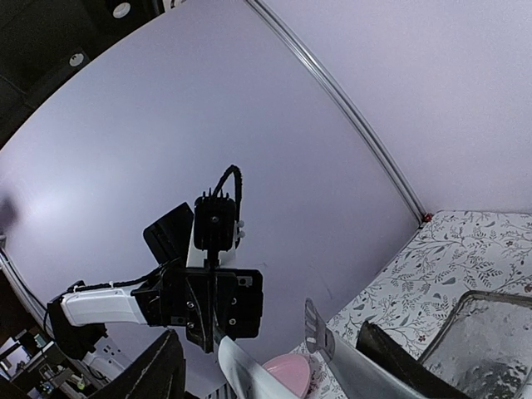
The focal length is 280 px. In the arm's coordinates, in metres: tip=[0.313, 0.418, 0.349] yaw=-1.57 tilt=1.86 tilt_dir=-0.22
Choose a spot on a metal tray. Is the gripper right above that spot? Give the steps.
Metal tray: pixel (479, 352)
Where the gripper would land: below the image
Offset right in the image ≈ 0.122 m
Offset up in the image ≈ 0.179 m
Image right, in the arm's axes = (cos(yaw), sin(yaw)) = (cos(-1.57), sin(-1.57)) = (0.001, -1.000)
Image up, in the arm's axes = (-sin(yaw), cos(yaw)) = (1.000, 0.001)
Move = offset right × image right + offset up × image up = 0.122 × (0.001, -1.000) + 0.179 × (1.000, 0.001) = (0.179, -0.122) m
New position = tip + move = (0.313, 0.418) + (0.179, -0.122) = (0.492, 0.296) m
Distance to move = √(0.179² + (-0.122)²) = 0.217 m
Lined up (within 0.02 m)? 0.217 ≥ 0.02, so no
